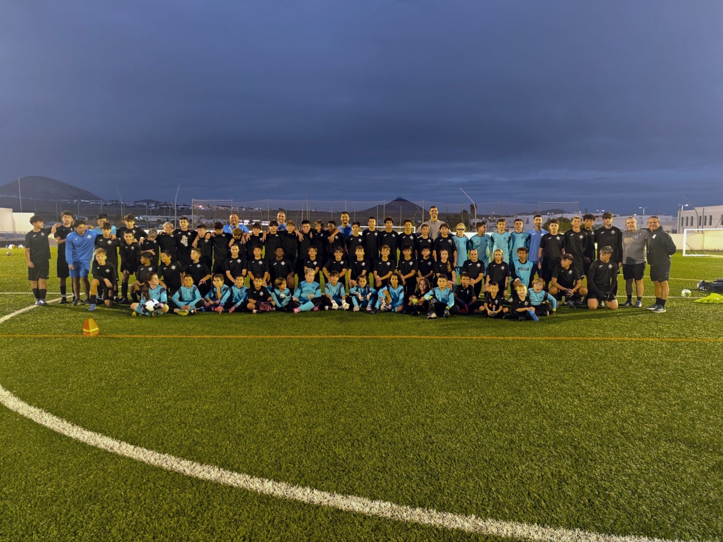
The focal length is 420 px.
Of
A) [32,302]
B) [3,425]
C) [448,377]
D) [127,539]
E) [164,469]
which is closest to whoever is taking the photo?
[127,539]

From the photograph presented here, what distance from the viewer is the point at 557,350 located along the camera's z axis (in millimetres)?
5375

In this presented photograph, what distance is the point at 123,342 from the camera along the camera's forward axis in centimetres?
572

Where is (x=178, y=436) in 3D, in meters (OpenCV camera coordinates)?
(-1.35, 1.22, 3.11)

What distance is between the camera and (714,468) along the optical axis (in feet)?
8.94

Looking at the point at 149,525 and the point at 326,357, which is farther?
the point at 326,357

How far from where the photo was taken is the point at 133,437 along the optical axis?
10.1ft

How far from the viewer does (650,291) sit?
1077 centimetres

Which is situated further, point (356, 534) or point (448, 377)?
point (448, 377)

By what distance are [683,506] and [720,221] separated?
199ft

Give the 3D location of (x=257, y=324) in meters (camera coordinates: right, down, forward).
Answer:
(-1.70, 0.89, 6.91)

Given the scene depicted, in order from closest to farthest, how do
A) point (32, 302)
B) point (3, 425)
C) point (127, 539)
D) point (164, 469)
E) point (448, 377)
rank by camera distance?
point (127, 539) < point (164, 469) < point (3, 425) < point (448, 377) < point (32, 302)

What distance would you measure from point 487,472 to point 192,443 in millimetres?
2041

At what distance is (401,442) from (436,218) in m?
7.06

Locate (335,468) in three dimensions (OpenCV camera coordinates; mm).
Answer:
(-167, 1269, 2707)

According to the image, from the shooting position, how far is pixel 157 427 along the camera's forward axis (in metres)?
3.24

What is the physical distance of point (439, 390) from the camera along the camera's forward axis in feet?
13.1

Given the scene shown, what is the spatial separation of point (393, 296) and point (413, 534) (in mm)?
6095

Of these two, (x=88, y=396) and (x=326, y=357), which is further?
(x=326, y=357)

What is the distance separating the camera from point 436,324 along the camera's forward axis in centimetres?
701

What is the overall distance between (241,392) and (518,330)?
14.2 feet

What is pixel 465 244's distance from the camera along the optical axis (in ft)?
29.7

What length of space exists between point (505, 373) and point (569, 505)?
2.16 metres
